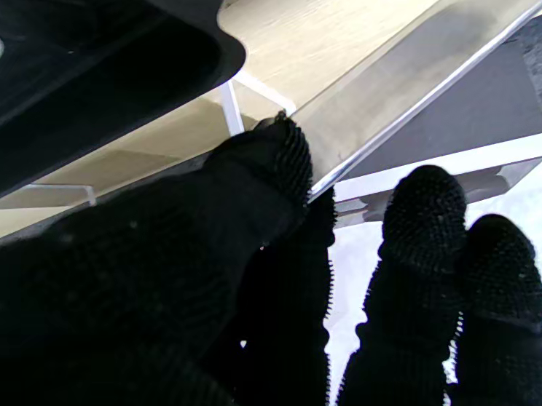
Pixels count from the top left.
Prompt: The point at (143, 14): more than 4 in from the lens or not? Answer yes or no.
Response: yes

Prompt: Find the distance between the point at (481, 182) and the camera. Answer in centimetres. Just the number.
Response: 48.3

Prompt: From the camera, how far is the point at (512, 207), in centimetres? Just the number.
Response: 47.0

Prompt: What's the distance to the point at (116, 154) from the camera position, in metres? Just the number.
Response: 0.533

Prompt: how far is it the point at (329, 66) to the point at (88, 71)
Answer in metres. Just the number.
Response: 0.260

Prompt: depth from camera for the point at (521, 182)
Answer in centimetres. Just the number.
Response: 46.7

